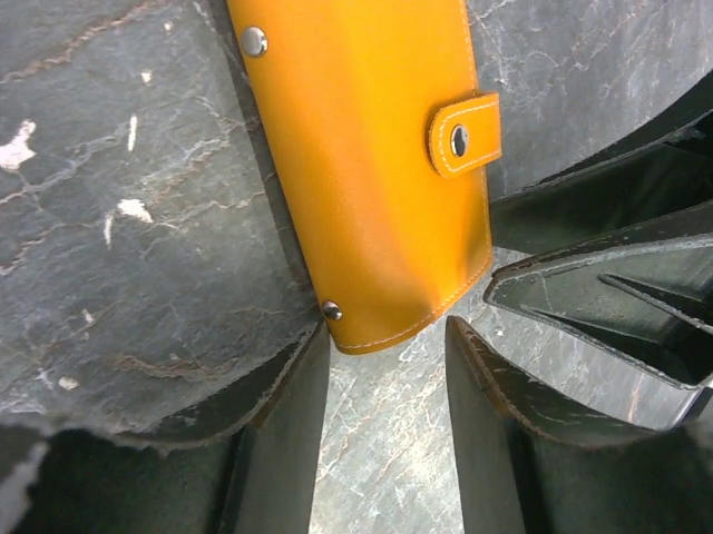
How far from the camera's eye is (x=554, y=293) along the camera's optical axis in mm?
150

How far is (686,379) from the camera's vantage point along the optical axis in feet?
0.500

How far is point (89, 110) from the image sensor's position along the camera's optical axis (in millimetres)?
106

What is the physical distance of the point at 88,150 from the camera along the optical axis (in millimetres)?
108

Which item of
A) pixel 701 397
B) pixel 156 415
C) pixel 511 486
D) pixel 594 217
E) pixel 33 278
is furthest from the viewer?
pixel 701 397

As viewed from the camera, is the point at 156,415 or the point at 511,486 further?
the point at 156,415

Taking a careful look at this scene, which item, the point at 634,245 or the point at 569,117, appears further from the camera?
the point at 569,117

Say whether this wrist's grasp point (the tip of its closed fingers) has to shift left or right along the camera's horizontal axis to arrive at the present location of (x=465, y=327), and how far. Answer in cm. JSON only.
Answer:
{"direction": "right", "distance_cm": 2.0}

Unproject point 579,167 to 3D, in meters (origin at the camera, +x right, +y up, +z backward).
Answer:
(0.082, 0.037, -0.171)

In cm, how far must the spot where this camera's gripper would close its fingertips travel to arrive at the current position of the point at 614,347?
7.8

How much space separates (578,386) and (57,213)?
27.3 cm

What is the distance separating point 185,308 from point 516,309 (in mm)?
101

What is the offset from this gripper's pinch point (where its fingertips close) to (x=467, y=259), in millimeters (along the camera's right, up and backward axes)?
(29, 22, -15)

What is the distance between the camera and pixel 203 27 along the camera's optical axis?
0.383ft

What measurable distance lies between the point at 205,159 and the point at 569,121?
17.3 centimetres

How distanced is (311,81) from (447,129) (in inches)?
1.75

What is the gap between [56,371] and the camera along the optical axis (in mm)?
112

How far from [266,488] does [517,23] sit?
188mm

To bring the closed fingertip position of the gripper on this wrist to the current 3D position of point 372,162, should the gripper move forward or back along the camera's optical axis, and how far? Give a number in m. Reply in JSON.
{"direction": "back", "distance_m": 0.018}

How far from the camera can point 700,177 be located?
16.8 cm

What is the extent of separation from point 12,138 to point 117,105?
0.021 metres

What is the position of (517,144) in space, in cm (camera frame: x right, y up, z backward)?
(6.8, 5.2, -19.8)

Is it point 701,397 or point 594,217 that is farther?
point 701,397

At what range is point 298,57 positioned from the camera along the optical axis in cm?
11.9

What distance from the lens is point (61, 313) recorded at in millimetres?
110

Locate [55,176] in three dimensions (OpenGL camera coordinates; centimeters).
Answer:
(-6.3, 1.9, -10.5)

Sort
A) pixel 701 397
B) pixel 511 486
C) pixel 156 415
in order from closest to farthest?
pixel 511 486 < pixel 156 415 < pixel 701 397
